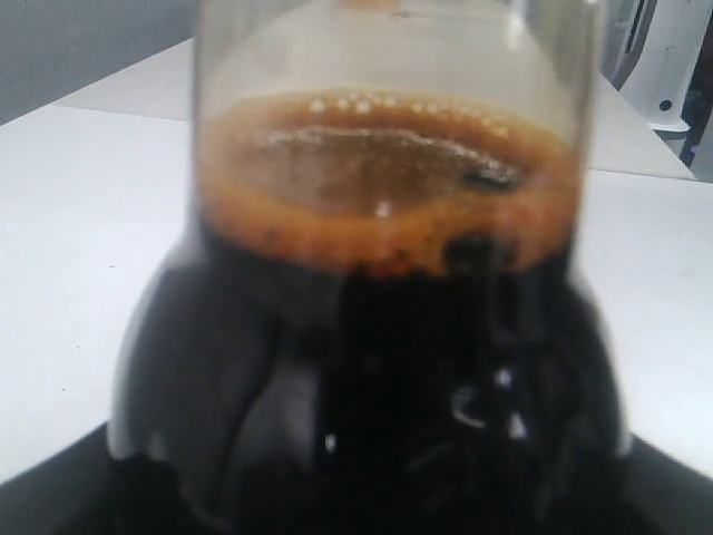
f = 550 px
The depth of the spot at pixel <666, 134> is 191.8cm.
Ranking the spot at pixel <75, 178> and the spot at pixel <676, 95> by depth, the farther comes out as the spot at pixel <676, 95>.
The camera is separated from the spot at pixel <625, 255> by 41.1cm.
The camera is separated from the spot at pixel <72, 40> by 113.5cm.
